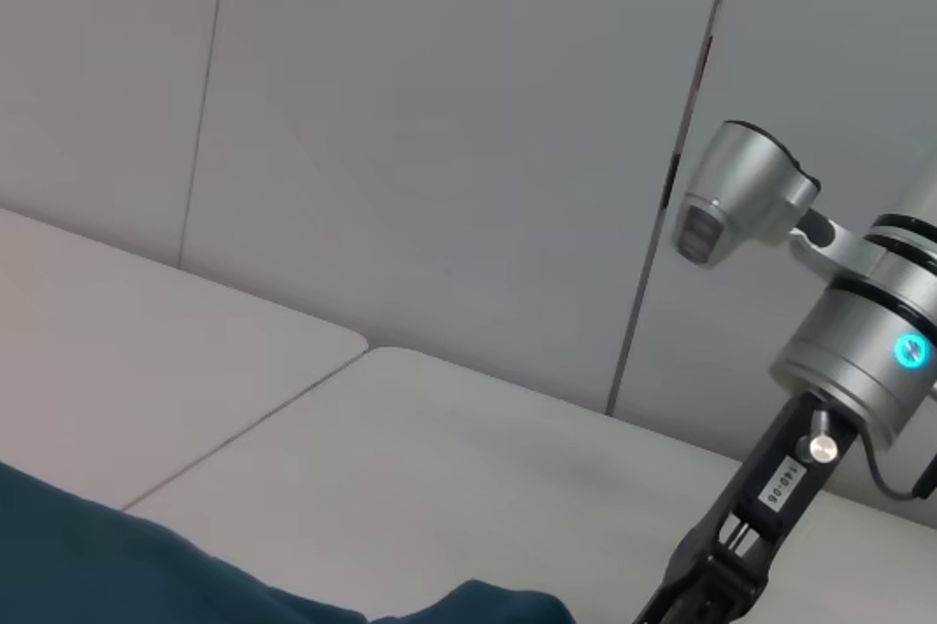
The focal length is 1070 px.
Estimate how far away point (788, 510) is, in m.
0.436
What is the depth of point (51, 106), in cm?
92.6
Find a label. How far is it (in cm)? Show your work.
Pixel: (790, 474)
Endpoints: (768, 505), (797, 461)
Apparent size = √((797 - 768)² + (505 - 461)²) = 53 px
Real size ≈ 2.2 cm
Depth = focal length × real size / apparent size = 1070 × 2.2 / 53 = 44.4 cm
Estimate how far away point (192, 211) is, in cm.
90.6
